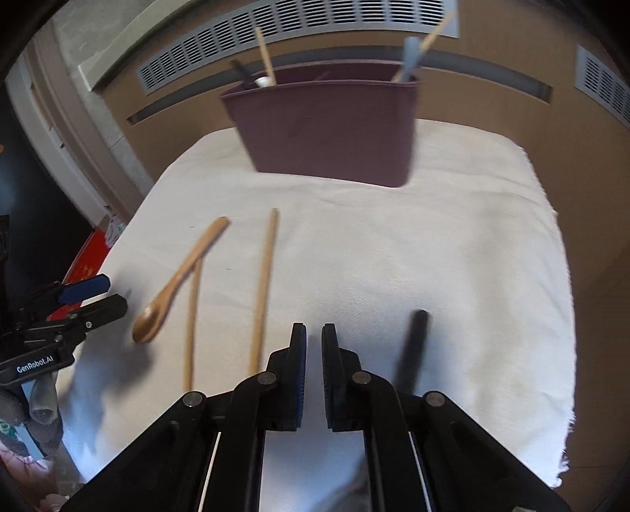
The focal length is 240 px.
<question>Measured from the camera, is the black handle at (412, 350) farther than the wooden spoon at (177, 284)?</question>
<answer>no</answer>
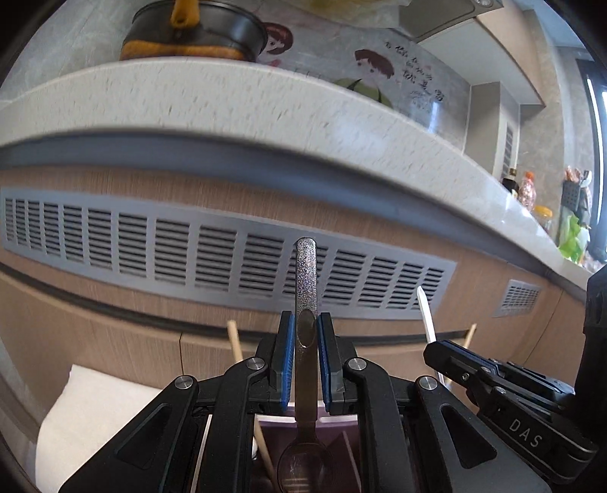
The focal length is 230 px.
<question>Measured from the camera, is point (463, 95) farther than the purple plastic utensil holder at (341, 432)?</question>
<answer>yes</answer>
